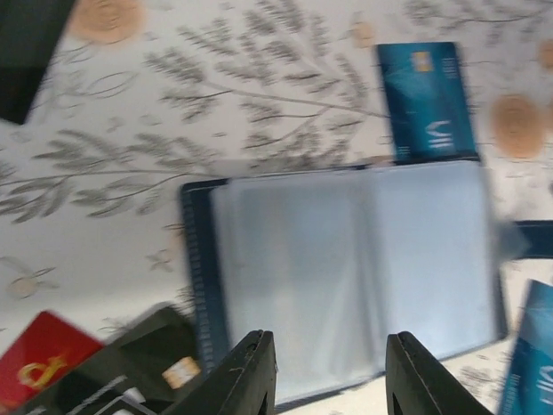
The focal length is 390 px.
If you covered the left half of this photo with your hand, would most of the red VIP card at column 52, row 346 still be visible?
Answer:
no
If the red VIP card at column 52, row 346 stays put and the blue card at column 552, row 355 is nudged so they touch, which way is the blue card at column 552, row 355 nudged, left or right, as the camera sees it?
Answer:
left
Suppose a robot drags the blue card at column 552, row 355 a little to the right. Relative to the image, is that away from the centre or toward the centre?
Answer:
away from the centre
